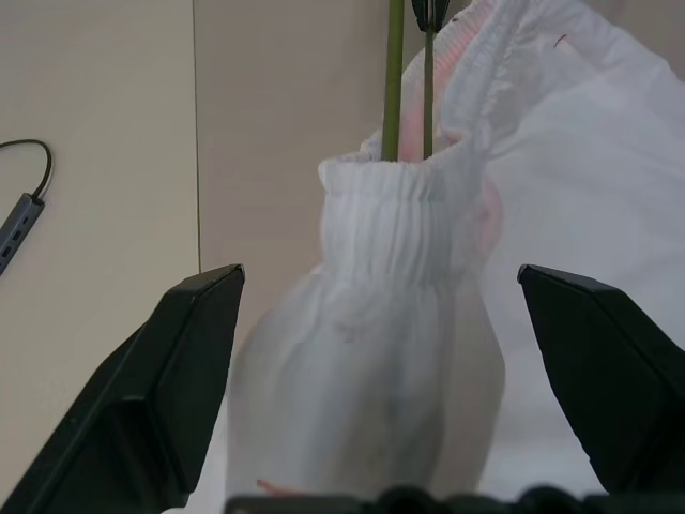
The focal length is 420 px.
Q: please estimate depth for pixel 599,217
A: 9.3 inches.
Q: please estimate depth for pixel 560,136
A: 10.1 inches.
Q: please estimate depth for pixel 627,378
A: 2.6 inches.
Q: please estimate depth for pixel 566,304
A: 3.3 inches.
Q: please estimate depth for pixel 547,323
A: 3.7 inches.
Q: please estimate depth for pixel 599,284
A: 3.3 inches.
